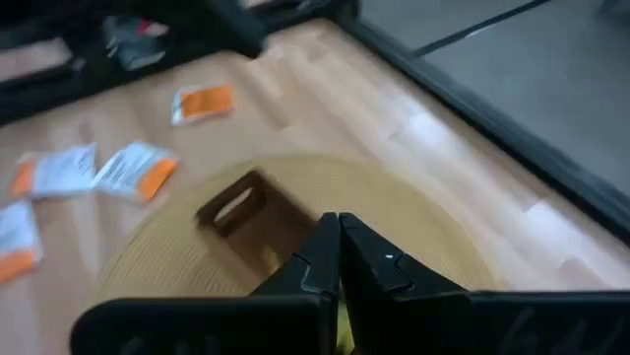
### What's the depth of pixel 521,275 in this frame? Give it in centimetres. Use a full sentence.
Seen from the camera, pixel 521,275 lies at a depth of 29.3 centimetres.

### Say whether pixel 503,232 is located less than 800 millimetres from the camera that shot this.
yep

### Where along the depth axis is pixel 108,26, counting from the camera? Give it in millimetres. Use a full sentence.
Seen from the camera, pixel 108,26 lies at a depth of 452 millimetres.

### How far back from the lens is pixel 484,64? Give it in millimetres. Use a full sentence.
Measured from the camera, pixel 484,64 is 1904 millimetres away.

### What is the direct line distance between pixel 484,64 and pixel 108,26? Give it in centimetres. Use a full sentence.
Between pixel 484,64 and pixel 108,26, the distance is 201.3 centimetres.

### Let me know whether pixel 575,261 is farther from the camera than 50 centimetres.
nope

